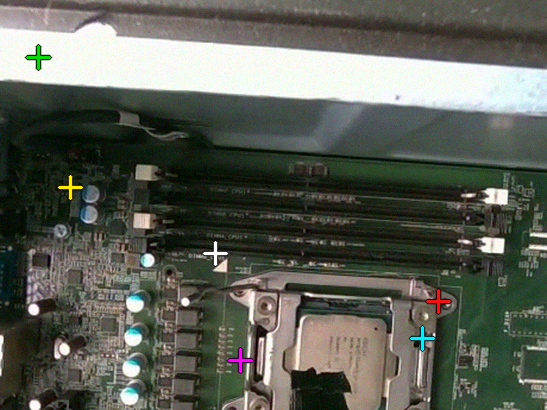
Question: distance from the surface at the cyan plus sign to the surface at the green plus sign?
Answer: 19.0 centimeters

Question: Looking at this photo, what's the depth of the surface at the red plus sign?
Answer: 20.9 centimeters

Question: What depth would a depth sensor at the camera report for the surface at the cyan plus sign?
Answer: 20.6 centimeters

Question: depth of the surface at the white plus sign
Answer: 21.3 centimeters

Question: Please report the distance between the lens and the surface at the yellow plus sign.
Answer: 21.5 centimeters

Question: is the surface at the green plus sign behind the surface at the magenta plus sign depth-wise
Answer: nope

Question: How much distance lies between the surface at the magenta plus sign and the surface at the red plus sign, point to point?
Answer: 9.3 centimeters

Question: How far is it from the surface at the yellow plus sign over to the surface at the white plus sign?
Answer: 7.2 centimeters

